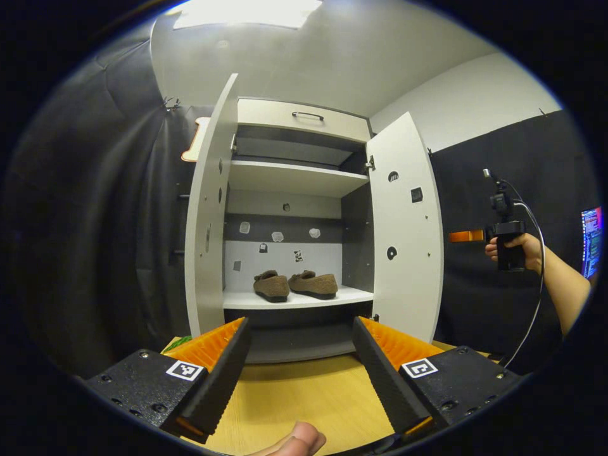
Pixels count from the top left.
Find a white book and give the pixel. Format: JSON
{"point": null}
Locate any white cabinet shelf with one point. Format: JSON
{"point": [300, 299]}
How far back from the lens is the spot at <446, 297> (cm)? Format: JSON
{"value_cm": 100.1}
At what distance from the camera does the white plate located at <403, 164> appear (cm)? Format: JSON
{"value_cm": null}
